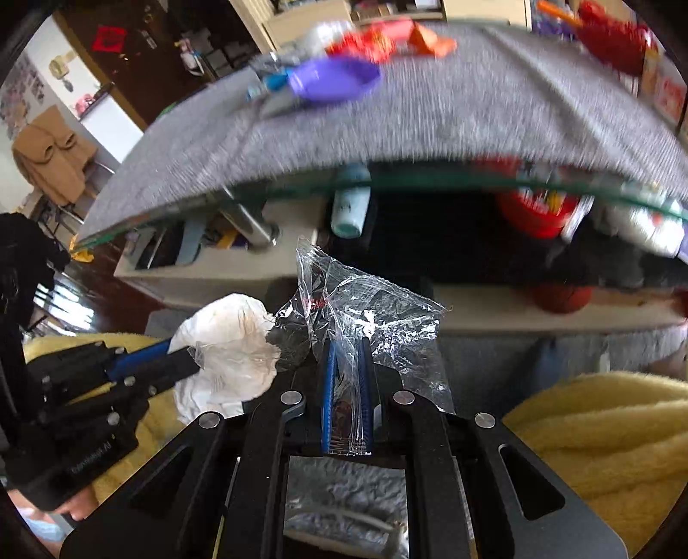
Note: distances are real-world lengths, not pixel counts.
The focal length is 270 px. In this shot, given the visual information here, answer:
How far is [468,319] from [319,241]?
267mm

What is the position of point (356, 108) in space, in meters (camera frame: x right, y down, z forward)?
(0.010, -0.130, 0.166)

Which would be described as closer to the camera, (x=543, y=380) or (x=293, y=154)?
(x=293, y=154)

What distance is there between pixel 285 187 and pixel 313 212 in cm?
21.0

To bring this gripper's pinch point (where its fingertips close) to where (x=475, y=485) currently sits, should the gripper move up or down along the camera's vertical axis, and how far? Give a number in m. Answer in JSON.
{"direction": "down", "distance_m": 0.019}

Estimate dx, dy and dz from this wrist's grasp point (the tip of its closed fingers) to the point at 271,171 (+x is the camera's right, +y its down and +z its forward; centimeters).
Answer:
(-4.8, -10.9, 2.8)

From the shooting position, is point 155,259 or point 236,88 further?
point 155,259

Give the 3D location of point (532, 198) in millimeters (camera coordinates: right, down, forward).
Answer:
(212, -94, 230)

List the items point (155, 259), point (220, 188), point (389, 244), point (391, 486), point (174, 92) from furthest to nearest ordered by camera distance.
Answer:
1. point (174, 92)
2. point (155, 259)
3. point (391, 486)
4. point (389, 244)
5. point (220, 188)

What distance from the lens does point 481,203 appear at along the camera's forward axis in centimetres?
30.0

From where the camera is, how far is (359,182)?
0.453 ft

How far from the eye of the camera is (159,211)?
0.657 feet

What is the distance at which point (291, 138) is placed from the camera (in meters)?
0.170

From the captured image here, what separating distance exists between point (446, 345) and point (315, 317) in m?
0.383

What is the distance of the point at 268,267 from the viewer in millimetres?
340

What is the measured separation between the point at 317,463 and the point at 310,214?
17.03 inches

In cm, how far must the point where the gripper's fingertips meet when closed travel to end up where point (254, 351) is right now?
6.7

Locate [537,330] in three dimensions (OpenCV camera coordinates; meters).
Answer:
(0.331, 0.082, 0.358)

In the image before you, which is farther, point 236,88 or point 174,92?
point 174,92

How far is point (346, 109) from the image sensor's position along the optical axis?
0.556ft

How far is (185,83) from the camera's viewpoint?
1565 mm

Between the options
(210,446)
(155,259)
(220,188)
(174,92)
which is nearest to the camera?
(210,446)

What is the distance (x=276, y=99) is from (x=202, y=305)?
1.786 ft

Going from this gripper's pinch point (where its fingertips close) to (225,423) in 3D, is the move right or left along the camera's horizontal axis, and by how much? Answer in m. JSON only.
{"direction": "left", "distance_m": 0.037}

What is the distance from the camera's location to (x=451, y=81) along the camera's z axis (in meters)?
0.157

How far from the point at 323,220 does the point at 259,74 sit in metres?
0.210

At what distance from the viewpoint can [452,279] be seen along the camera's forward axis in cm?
27.5
